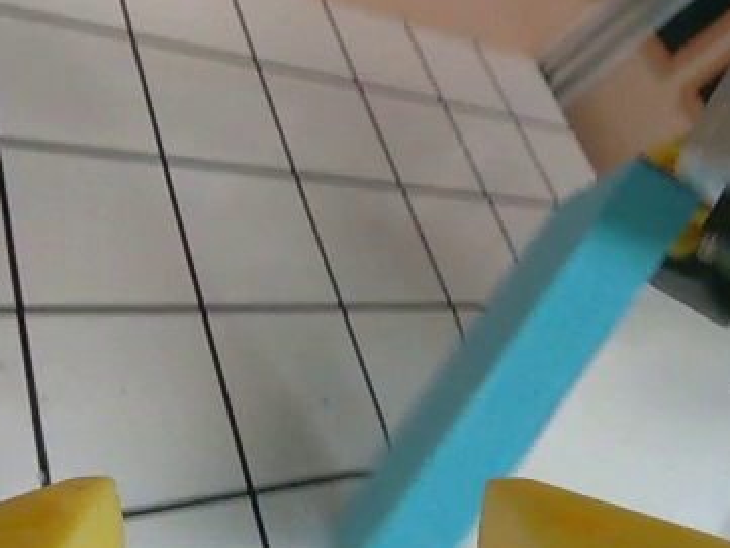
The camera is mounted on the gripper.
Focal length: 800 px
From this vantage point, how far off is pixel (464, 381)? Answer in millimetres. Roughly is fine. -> It's roughly 304 mm from the lens.
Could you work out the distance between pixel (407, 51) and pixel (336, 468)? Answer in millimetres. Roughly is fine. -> They're about 420 mm apart.
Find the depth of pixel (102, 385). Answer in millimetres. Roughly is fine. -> 371 mm, roughly.
